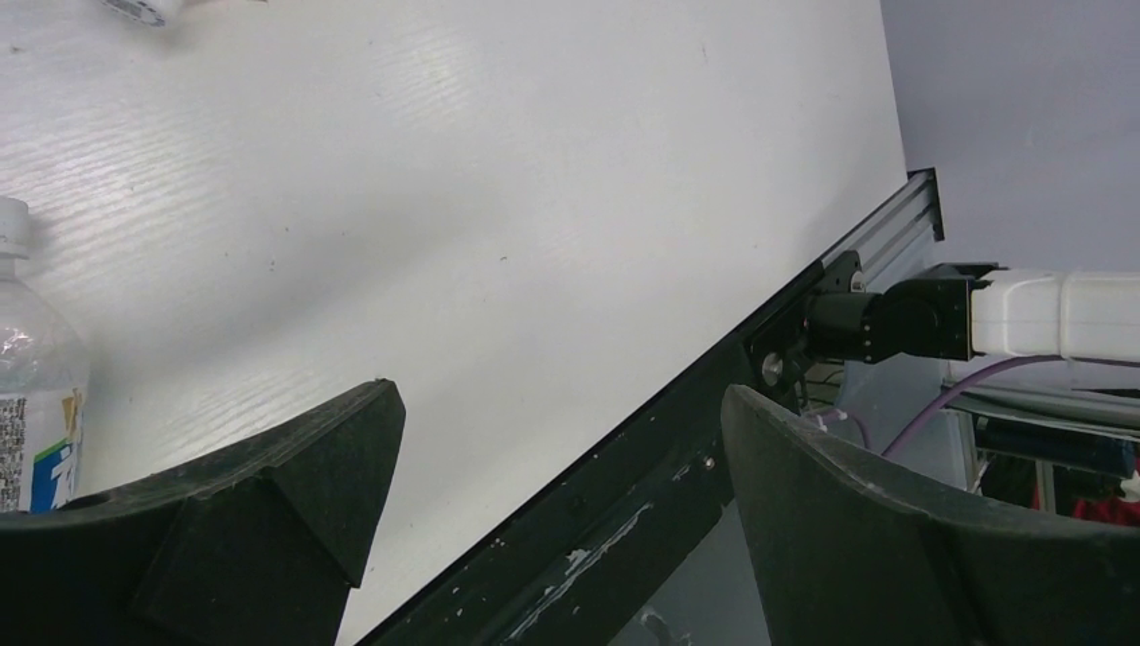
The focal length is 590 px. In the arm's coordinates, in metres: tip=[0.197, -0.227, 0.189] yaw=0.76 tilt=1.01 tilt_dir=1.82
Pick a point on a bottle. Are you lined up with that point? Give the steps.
Bottle: at (45, 364)
Going straight down, the gripper lands at: (348, 345)
Offset right in the picture ≈ -0.110 m
Offset up in the picture ≈ 0.004 m
Picture right, in the arm's axes = (cos(yaw), sin(yaw)) = (cos(0.76), sin(0.76)) = (0.725, 0.689)
Picture up, in the arm's axes = (-sin(yaw), cos(yaw)) = (-0.689, 0.725)
Move = offset right * picture right + offset up * picture up = -0.110 * (0.725, 0.689) + 0.004 * (-0.689, 0.725) = (-0.083, -0.073) m
New position = tip + move = (0.197, -0.227) + (-0.083, -0.073) = (0.114, -0.300) m
Length of the move = sqrt((-0.083)^2 + (-0.073)^2) = 0.111 m
Lined up (within 0.02 m)? 0.111 >= 0.02, so no
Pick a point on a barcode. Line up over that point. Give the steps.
Barcode: at (10, 404)
Going straight down, the gripper lands at: (348, 345)
Offset right in the picture ≈ -0.117 m
Offset up in the picture ≈ -0.007 m
Picture right, in the arm's axes = (cos(yaw), sin(yaw)) = (cos(0.76), sin(0.76)) = (0.725, 0.689)
Picture up, in the arm's axes = (-sin(yaw), cos(yaw)) = (-0.689, 0.725)
Move = offset right * picture right + offset up * picture up = -0.117 * (0.725, 0.689) + (-0.007) * (-0.689, 0.725) = (-0.080, -0.086) m
New position = tip + move = (0.197, -0.227) + (-0.080, -0.086) = (0.117, -0.313) m
Length of the move = sqrt((-0.080)^2 + (-0.086)^2) = 0.117 m
Lined up before moving (within 0.02 m)? 0.117 >= 0.02, so no
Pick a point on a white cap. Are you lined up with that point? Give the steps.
White cap: at (14, 209)
Going straight down, the gripper lands at: (348, 345)
Offset right in the picture ≈ -0.117 m
Offset up in the picture ≈ 0.054 m
Picture right, in the arm's axes = (cos(yaw), sin(yaw)) = (cos(0.76), sin(0.76)) = (0.725, 0.689)
Picture up, in the arm's axes = (-sin(yaw), cos(yaw)) = (-0.689, 0.725)
Move = offset right * picture right + offset up * picture up = -0.117 * (0.725, 0.689) + 0.054 * (-0.689, 0.725) = (-0.122, -0.041) m
New position = tip + move = (0.197, -0.227) + (-0.122, -0.041) = (0.075, -0.268) m
Length of the move = sqrt((-0.122)^2 + (-0.041)^2) = 0.129 m
Lined up (within 0.02 m)? 0.129 >= 0.02, so no
